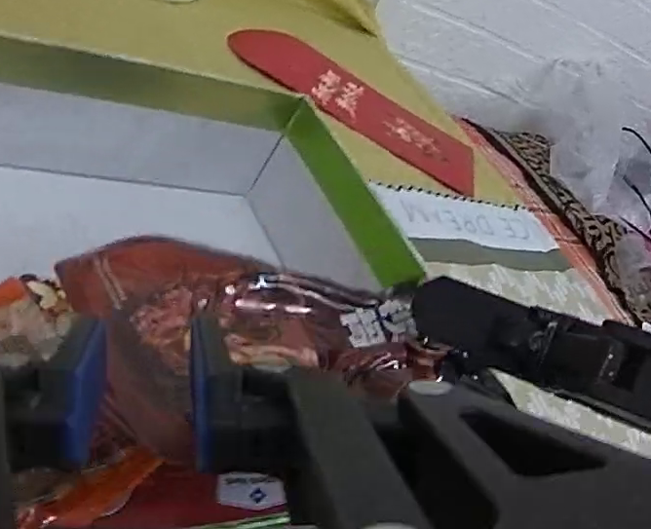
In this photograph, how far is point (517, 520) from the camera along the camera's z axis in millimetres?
68

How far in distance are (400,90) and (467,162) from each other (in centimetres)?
10.6

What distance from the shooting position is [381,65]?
678 millimetres

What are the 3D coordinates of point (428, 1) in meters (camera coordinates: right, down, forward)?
(0.131, -0.308, 0.825)

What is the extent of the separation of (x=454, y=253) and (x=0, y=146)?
0.290m

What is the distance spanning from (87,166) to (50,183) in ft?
0.065

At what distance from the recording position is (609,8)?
3.209 ft

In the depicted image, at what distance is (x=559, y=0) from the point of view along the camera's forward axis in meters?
0.923

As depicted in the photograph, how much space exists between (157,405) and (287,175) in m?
0.222

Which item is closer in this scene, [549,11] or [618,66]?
[549,11]

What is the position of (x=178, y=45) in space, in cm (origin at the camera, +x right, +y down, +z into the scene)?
(-10.3, -15.7, 49.6)

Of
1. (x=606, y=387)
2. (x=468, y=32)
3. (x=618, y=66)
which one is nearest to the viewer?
(x=606, y=387)

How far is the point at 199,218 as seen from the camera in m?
0.353

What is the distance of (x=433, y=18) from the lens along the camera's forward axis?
0.849 m

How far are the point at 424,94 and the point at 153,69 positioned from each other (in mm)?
430

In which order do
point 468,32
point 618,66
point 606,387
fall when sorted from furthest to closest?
point 618,66 > point 468,32 > point 606,387

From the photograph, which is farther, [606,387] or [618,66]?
[618,66]

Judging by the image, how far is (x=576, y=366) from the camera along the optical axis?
6.33 inches

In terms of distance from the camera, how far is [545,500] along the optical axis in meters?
0.071

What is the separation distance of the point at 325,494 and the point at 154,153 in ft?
0.929

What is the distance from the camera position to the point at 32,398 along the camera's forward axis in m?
0.096

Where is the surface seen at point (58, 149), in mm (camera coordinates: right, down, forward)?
(-119, -51, 307)

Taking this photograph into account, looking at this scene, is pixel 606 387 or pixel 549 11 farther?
pixel 549 11
